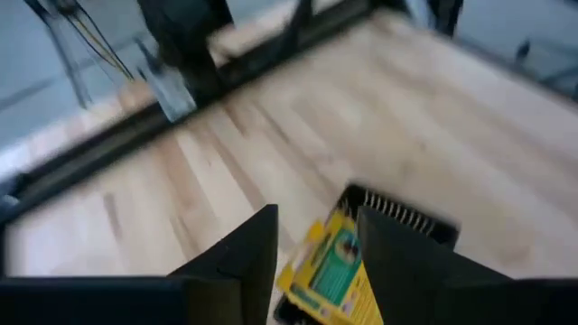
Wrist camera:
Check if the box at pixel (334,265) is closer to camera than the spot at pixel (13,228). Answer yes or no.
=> Yes
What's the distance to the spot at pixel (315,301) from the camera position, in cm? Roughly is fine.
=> 25 centimeters
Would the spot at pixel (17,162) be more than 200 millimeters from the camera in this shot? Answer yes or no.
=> Yes
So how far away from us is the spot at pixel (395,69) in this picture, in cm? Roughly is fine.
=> 46 centimeters
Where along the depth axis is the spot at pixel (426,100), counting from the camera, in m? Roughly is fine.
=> 0.41 meters
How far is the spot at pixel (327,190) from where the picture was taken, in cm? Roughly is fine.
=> 37 centimeters
